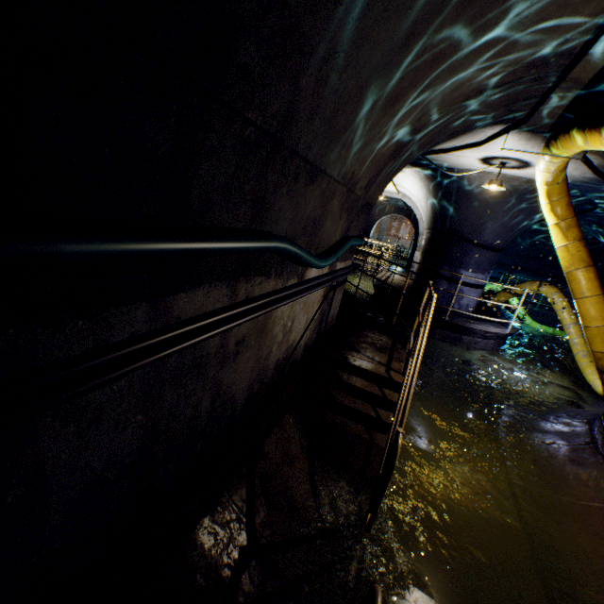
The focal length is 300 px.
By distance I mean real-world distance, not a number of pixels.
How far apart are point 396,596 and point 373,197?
4712 mm

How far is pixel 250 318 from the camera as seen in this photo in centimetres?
224

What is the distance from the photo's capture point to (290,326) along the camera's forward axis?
345 centimetres

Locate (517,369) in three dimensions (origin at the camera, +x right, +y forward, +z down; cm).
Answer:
(559, 782, 175)

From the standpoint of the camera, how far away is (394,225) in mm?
36188

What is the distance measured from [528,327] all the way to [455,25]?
15.6 metres

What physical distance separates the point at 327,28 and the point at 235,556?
11.3 feet

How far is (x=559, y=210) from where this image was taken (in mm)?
5477

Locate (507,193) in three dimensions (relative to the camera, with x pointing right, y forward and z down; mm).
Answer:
(5337, 7852, -2809)

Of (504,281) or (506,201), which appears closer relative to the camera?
(506,201)

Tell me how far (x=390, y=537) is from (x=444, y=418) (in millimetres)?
2839

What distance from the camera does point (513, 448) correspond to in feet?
15.5

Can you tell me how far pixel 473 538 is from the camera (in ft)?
10.6

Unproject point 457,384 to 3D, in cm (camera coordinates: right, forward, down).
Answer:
(350, 680, 186)

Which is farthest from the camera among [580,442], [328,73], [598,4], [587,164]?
[587,164]

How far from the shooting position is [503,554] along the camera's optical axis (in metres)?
3.14

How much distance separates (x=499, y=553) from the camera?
3.14 metres

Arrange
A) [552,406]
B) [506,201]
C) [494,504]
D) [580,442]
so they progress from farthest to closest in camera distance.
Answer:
[506,201] → [552,406] → [580,442] → [494,504]

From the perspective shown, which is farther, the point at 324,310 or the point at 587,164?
the point at 587,164

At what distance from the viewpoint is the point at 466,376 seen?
721 cm

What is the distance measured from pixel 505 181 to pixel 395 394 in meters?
6.64

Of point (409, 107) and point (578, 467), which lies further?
point (578, 467)

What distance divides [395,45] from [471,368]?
23.6ft
